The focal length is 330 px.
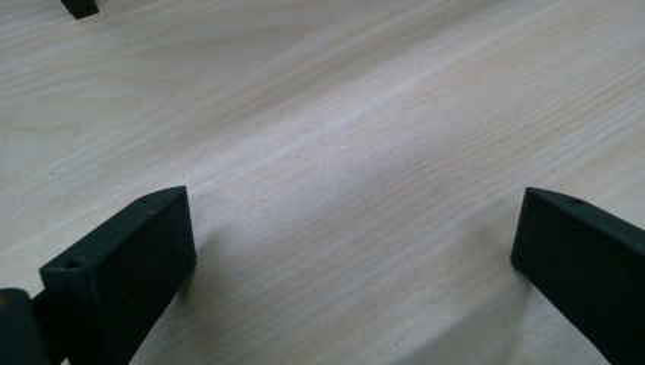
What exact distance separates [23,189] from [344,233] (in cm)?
14.5

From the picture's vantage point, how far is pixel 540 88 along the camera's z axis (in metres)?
0.174

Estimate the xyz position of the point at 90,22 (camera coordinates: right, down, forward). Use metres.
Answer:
(-0.138, -0.096, 0.195)

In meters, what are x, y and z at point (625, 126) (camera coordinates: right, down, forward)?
(0.151, -0.028, 0.163)

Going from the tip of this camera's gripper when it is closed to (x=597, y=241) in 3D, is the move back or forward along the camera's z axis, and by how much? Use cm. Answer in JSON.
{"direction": "back", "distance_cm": 4.1}

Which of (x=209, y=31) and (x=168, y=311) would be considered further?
(x=209, y=31)

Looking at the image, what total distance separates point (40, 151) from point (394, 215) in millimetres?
168

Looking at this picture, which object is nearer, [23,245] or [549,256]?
[549,256]

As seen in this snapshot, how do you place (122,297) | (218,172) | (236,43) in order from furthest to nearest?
1. (236,43)
2. (218,172)
3. (122,297)

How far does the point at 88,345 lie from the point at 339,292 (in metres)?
0.084

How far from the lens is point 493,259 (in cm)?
13.4

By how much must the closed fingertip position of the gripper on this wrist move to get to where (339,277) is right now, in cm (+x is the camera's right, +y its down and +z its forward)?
(-0.3, 3.0, 1.7)

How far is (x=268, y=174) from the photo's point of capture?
0.150m

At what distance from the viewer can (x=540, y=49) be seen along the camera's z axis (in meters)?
0.187

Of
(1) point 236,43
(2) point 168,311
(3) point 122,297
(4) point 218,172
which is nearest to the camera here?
(3) point 122,297

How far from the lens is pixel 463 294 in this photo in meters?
0.128

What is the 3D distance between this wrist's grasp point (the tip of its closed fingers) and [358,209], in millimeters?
30

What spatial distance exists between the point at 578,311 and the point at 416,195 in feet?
0.246

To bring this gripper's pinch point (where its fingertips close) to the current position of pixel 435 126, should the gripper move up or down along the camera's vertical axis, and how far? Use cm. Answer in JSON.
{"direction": "up", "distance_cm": 3.5}

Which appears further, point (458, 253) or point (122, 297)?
point (458, 253)

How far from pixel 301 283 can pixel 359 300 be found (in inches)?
0.91

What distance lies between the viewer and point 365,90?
172mm

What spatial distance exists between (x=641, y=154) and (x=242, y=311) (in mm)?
195

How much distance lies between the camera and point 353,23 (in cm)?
19.5

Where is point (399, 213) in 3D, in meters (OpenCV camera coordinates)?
(0.033, 0.013, 0.142)

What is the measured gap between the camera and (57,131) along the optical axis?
0.160 metres

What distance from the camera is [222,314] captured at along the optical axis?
124 mm
